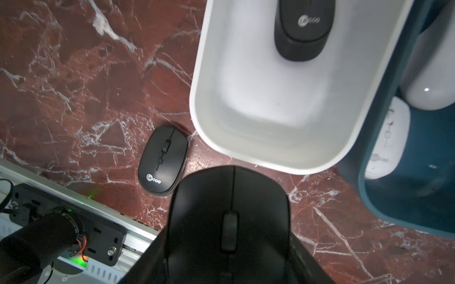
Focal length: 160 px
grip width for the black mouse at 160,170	0.056 meters
